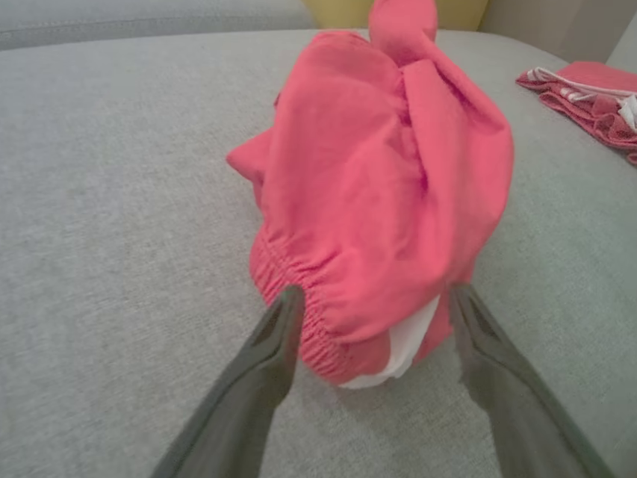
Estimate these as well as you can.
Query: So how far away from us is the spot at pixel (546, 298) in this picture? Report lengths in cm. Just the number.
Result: 19.2
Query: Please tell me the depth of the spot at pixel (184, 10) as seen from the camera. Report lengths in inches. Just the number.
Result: 20.4
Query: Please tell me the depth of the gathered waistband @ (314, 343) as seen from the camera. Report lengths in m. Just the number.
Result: 0.120
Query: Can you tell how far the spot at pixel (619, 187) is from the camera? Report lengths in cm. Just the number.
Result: 27.5
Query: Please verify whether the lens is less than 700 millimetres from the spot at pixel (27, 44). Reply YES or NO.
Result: YES
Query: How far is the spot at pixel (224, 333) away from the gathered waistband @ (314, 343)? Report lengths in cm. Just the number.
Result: 5.3
